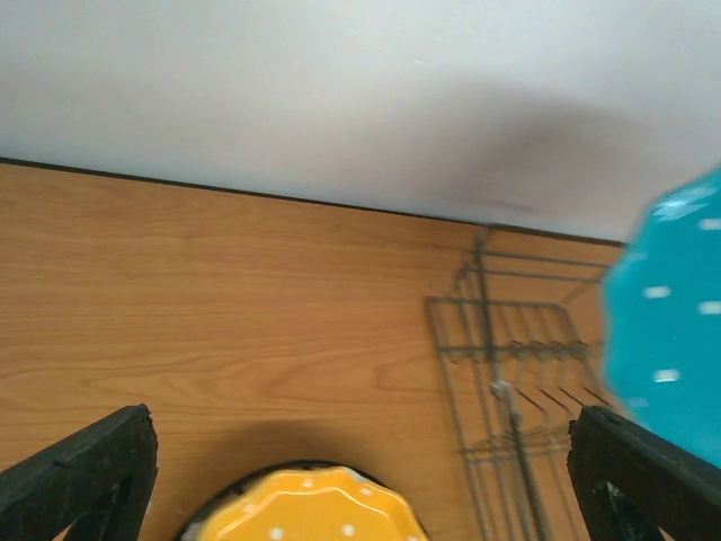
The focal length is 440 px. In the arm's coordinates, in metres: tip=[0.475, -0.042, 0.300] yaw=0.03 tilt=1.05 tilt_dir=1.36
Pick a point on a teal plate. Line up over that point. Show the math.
Teal plate: at (661, 290)
Going straight down, the gripper lands at: (221, 512)
Gap right in the picture ≈ 0.198 m
Gap up in the picture ≈ 0.102 m
Picture right, in the arm's axes = (cos(yaw), sin(yaw)) = (cos(0.03), sin(0.03)) = (1.000, 0.030)
Picture up, in the arm's axes = (-sin(yaw), cos(yaw)) = (-0.030, 1.000)
Move = gap right × picture right + gap up × picture up = 0.198 × (1.000, 0.030) + 0.102 × (-0.030, 1.000) = (0.195, 0.108) m
Goal = tip + move = (0.475, -0.042) + (0.195, 0.108) = (0.670, 0.066) m
Distance to move = √(0.195² + 0.108²) = 0.223 m
Already lined up (within 0.02 m)? 0.223 ≥ 0.02, so no
